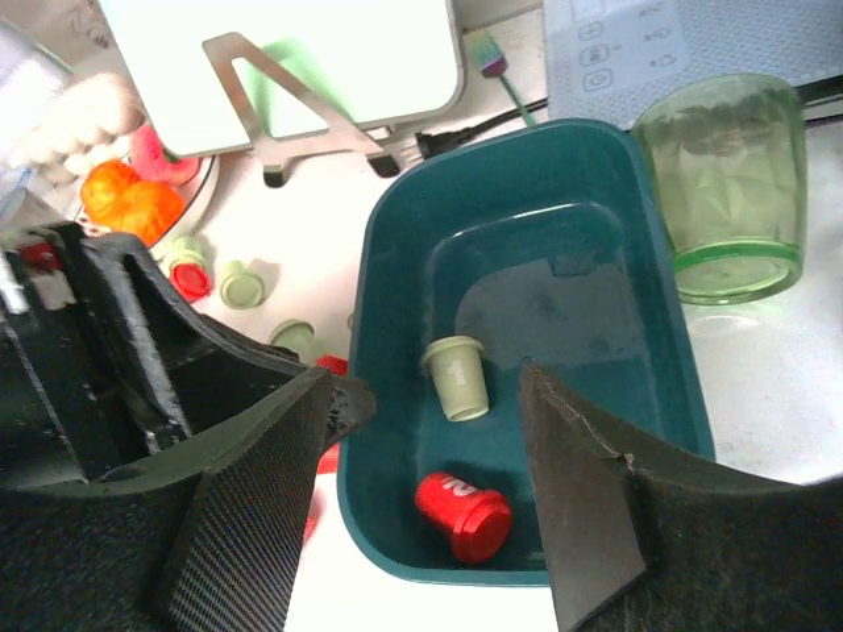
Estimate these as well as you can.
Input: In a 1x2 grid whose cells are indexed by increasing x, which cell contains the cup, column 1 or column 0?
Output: column 1
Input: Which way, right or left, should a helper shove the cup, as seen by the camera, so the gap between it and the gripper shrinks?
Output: left
